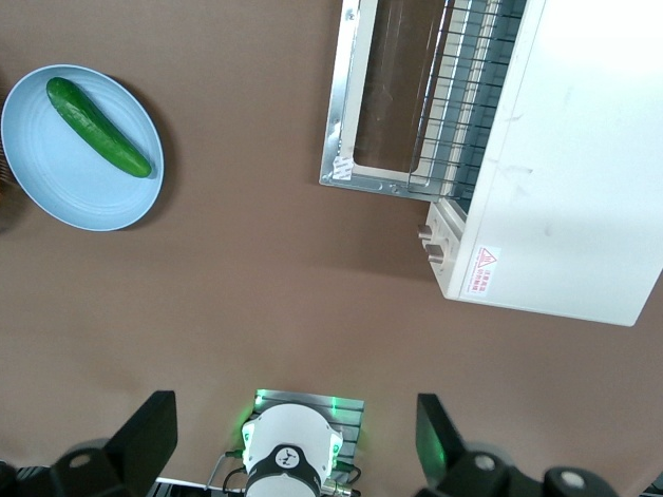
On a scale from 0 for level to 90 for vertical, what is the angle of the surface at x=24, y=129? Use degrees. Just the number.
26

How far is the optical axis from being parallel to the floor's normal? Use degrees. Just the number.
21

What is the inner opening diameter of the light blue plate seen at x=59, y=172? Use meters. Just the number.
0.208

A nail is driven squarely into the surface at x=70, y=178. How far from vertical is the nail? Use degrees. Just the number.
2

